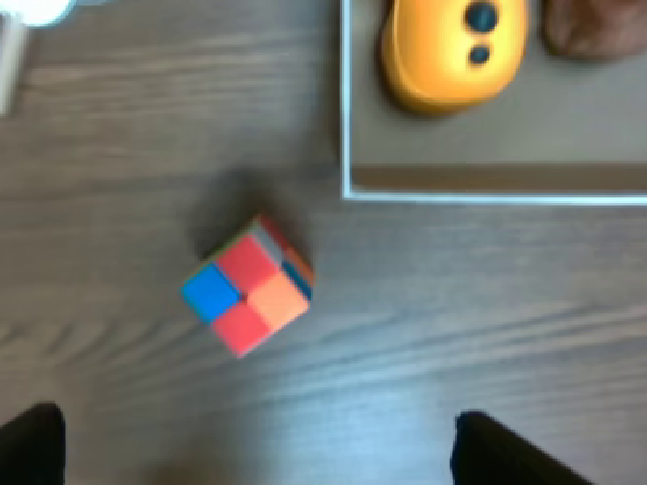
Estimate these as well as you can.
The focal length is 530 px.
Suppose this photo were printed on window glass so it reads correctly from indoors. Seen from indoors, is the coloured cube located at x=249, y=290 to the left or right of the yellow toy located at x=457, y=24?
Left.

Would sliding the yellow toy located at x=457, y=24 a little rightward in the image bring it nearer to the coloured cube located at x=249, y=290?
No.

